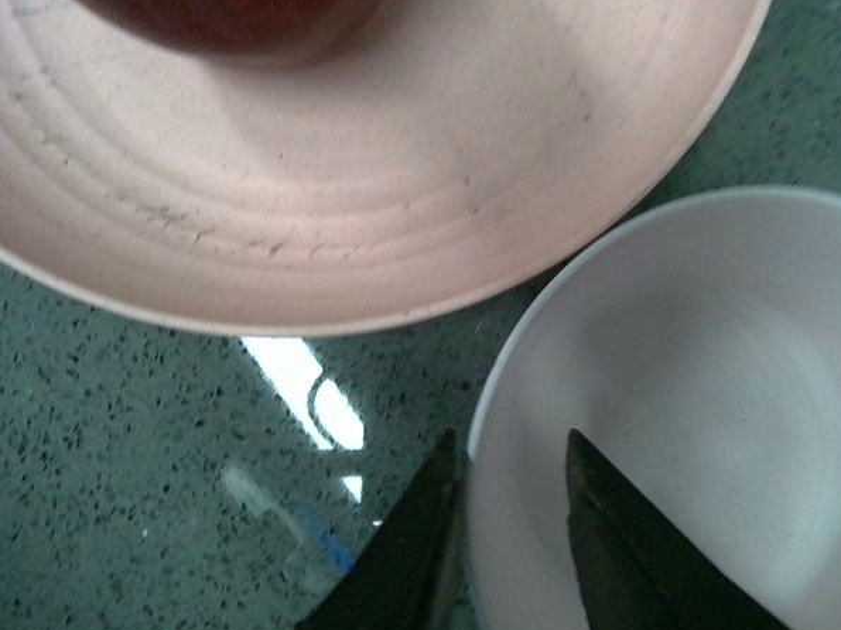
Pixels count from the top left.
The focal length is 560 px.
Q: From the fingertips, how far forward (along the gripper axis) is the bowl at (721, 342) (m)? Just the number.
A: 0.049
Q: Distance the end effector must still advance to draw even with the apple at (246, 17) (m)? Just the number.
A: 0.035
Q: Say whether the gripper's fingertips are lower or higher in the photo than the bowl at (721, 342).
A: lower
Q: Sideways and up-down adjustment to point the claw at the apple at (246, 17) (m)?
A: 0.044 to the left; 0.066 up
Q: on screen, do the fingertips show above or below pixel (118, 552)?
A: above
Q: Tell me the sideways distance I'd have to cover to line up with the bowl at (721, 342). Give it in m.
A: 0.063 to the right
